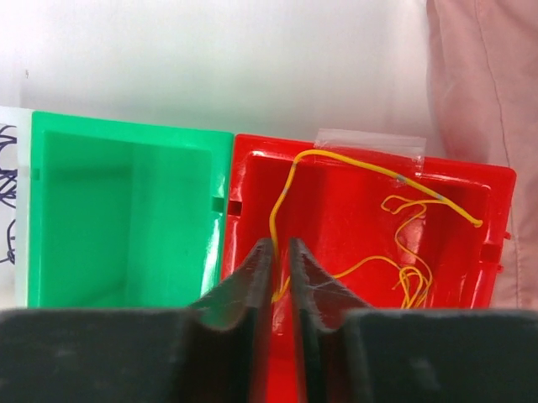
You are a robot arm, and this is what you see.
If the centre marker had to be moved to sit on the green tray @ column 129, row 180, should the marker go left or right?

left

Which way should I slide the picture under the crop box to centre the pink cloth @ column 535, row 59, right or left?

left

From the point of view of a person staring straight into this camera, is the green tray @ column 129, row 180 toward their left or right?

right

